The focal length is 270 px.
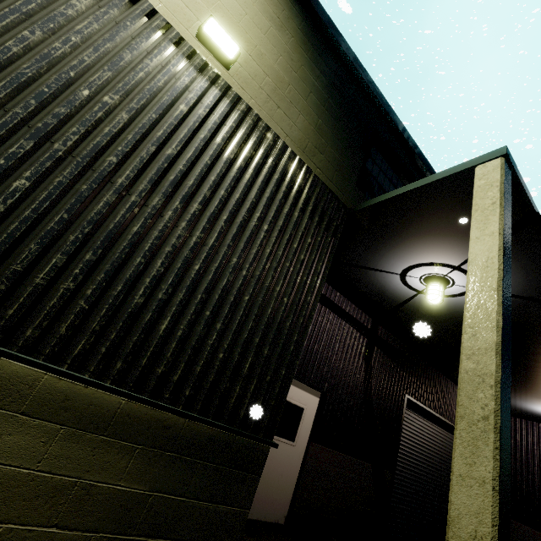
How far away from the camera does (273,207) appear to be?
11.4 feet

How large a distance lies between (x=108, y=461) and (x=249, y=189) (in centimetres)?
293

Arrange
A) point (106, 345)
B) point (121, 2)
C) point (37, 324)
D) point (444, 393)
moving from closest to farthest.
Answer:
point (37, 324) < point (106, 345) < point (121, 2) < point (444, 393)

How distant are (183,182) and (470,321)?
2913mm

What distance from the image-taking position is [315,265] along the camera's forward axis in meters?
3.77

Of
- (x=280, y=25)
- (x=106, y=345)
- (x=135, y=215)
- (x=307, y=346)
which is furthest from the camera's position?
(x=307, y=346)

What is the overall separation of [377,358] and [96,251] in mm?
7313

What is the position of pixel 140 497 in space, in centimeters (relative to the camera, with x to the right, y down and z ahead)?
(-106, 186, 222)

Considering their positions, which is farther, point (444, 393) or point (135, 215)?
point (444, 393)

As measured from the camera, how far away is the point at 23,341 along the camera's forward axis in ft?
6.37

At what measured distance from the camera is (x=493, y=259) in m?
2.30

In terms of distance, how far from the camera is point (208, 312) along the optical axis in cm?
277

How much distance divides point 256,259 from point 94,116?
80.5 inches

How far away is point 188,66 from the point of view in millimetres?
3043

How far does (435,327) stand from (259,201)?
18.9 ft

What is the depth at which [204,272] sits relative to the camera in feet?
9.21

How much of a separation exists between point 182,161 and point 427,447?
10948 millimetres

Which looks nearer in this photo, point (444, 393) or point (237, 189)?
point (237, 189)

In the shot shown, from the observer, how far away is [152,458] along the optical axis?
230cm

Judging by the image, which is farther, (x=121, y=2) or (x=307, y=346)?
(x=307, y=346)

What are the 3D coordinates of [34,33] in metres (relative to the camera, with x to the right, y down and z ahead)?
(-1.96, -1.96, 2.24)

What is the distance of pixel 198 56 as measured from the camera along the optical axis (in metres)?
3.13

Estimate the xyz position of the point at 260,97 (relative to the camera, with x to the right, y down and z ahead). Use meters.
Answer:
(-0.13, -2.31, 3.61)
